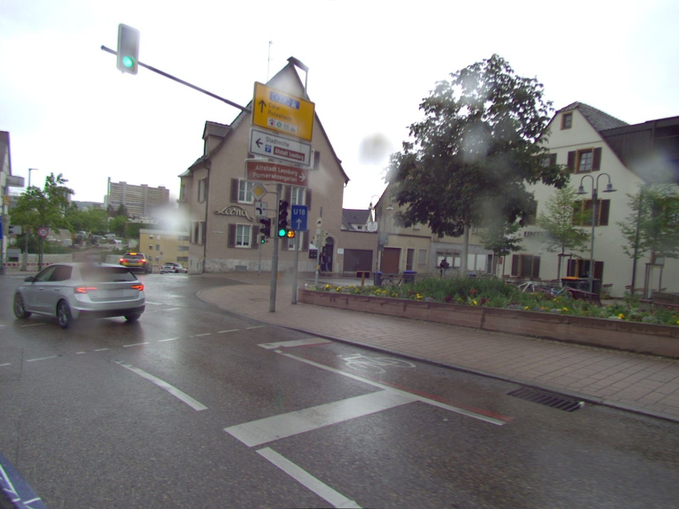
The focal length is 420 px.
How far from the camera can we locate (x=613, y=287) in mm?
22599

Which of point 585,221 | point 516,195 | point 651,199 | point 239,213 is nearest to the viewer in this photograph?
point 516,195

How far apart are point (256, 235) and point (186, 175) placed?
878 centimetres

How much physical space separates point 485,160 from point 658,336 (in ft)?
19.1

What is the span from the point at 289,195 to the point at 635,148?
864 inches

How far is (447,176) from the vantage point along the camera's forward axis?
597 inches

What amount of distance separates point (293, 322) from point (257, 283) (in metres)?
14.5

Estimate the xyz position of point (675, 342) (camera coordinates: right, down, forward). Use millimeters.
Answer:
(5033, 1289, 6430)

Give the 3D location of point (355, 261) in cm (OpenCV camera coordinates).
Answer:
(137, 61, 3628)

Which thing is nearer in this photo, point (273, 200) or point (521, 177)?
point (521, 177)

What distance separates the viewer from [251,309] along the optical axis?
44.0ft

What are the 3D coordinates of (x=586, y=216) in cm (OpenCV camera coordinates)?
(1247, -184, 2164)

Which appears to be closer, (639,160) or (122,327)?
(122,327)

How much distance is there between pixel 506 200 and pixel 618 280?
15769mm

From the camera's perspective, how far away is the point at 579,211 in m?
22.0

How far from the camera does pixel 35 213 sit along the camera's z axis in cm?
3223

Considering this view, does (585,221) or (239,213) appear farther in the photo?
(239,213)

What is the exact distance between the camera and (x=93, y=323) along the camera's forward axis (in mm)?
8680

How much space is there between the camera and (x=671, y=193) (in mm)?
17984

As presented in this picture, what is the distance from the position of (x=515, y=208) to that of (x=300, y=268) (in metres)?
23.7

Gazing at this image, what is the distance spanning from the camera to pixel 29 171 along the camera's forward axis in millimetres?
33683

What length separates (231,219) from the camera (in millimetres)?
30613

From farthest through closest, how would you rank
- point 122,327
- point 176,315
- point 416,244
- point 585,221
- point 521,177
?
point 416,244 → point 585,221 → point 521,177 → point 176,315 → point 122,327
